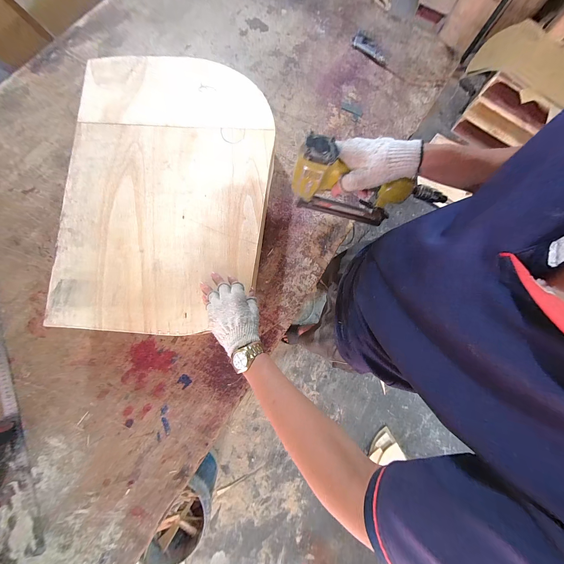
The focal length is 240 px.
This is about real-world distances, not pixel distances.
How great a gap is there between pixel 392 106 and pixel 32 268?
3.618 feet

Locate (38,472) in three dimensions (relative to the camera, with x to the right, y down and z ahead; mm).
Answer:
(-510, 399, 497)

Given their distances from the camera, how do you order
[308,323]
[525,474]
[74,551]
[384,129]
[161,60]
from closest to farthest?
[525,474], [74,551], [161,60], [384,129], [308,323]

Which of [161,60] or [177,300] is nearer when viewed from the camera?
[177,300]

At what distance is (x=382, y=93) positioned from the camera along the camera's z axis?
745 mm

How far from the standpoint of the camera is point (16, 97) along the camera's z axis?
0.676 metres

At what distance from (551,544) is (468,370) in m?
0.102

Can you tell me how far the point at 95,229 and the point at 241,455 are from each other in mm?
1180

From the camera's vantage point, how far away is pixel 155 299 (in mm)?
482

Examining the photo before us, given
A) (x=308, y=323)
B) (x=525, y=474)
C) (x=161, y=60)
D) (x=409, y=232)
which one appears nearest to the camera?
(x=525, y=474)

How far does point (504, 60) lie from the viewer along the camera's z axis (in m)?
1.265

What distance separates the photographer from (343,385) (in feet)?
4.155

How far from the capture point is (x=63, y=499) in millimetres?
490

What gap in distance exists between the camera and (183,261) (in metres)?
0.500

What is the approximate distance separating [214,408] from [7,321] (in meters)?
0.528

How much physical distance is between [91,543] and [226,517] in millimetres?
815

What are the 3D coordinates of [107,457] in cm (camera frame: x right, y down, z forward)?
(-37.8, 38.0, 51.5)

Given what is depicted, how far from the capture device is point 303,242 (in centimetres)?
65.4

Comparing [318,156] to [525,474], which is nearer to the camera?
[525,474]

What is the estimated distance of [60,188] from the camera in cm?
63.6

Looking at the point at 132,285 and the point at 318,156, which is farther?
the point at 132,285

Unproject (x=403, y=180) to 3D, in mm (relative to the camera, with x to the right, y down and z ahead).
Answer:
(195, -163, 381)

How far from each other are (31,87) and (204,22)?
558mm
